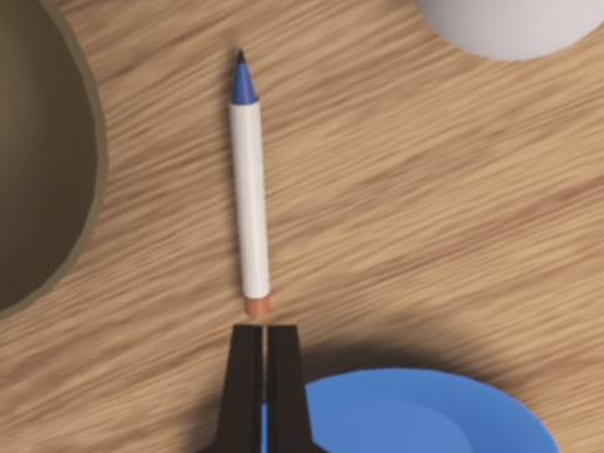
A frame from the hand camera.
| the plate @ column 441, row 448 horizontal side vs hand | Right |
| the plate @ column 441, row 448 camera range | 298 millimeters |
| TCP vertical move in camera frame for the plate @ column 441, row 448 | Down |
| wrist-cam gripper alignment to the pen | Left 5 millimeters, up 8 millimeters |
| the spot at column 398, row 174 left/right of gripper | Right |
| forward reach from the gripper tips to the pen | 71 millimeters |
